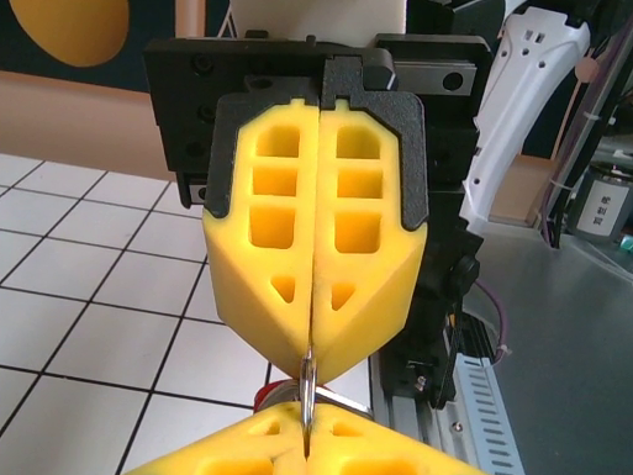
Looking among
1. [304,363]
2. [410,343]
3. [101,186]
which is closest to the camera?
[304,363]

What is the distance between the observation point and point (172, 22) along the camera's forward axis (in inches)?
27.63

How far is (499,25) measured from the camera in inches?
10.38

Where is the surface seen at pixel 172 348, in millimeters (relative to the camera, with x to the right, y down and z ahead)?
(-142, 109, 469)

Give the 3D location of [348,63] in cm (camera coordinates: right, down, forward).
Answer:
(0.8, -4.6, 13.2)

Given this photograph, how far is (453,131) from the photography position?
156 mm

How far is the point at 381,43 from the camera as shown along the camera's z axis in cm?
14.8

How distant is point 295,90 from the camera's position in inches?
5.15

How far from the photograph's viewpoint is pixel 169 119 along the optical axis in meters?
0.149

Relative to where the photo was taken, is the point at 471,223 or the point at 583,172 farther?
the point at 583,172

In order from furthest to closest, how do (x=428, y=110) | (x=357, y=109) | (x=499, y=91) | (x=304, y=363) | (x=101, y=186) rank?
1. (x=101, y=186)
2. (x=499, y=91)
3. (x=428, y=110)
4. (x=357, y=109)
5. (x=304, y=363)

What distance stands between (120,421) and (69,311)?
0.151m

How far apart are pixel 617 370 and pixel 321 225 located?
57.6 centimetres

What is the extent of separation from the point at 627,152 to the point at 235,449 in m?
1.376

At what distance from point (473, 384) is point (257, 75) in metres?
0.445

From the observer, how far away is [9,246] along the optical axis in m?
0.558

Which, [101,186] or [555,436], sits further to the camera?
[101,186]

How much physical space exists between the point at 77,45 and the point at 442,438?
72.5 cm

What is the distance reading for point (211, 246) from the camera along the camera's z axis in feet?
0.349

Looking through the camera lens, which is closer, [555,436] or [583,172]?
[555,436]

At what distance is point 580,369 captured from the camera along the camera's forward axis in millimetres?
543

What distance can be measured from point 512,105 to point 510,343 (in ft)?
0.894

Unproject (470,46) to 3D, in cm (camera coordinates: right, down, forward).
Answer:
(4.6, -5.7, 14.9)
